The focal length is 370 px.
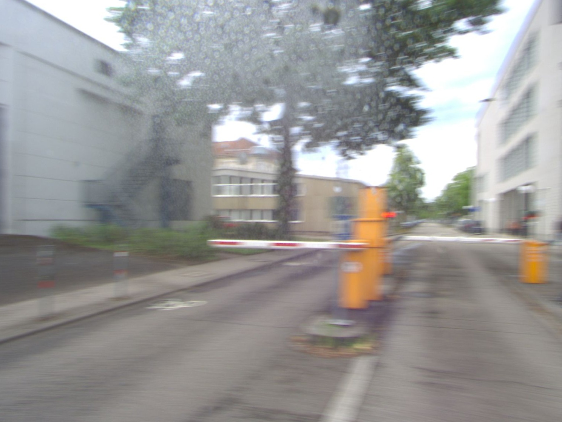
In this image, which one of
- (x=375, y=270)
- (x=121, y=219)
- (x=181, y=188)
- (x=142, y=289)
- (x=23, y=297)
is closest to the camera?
(x=375, y=270)

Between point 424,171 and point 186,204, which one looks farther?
point 424,171

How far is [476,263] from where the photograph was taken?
12296 millimetres

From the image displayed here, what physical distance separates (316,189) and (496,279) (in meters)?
27.2

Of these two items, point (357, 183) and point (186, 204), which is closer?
point (186, 204)

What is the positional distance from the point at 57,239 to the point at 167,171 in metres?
7.83

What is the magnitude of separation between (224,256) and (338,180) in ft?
77.0

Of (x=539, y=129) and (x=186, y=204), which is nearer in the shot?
(x=186, y=204)

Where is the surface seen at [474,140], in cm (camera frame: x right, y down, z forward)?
(3747, -1310, 6952)

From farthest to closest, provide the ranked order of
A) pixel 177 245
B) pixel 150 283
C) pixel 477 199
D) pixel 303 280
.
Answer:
pixel 477 199 > pixel 177 245 > pixel 303 280 > pixel 150 283

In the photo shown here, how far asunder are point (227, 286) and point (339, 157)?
16353 millimetres

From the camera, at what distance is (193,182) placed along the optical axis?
23.1 metres

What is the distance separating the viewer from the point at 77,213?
52.5 feet

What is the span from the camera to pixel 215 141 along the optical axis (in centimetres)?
2537

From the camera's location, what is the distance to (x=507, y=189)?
39540 millimetres

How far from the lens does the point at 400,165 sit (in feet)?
152

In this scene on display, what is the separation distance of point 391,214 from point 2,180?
1301 centimetres

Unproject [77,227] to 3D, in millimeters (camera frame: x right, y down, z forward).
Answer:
(-8367, 641, 15968)

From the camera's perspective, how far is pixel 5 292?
6923mm

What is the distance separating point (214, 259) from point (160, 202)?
31.6 feet

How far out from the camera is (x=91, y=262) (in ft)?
32.8

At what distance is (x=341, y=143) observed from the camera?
2276 cm

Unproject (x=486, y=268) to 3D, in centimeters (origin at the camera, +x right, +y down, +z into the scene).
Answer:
(636, 170, 1102)
